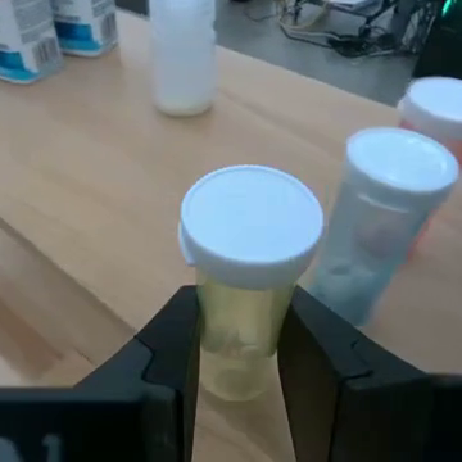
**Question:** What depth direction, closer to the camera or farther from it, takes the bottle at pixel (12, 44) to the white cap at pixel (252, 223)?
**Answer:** Closer

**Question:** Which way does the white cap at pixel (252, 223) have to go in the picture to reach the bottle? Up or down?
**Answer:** Up

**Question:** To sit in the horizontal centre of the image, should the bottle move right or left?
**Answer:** Right

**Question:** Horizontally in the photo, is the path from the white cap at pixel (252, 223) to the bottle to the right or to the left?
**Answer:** Left

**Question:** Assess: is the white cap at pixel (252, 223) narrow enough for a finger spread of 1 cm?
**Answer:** No

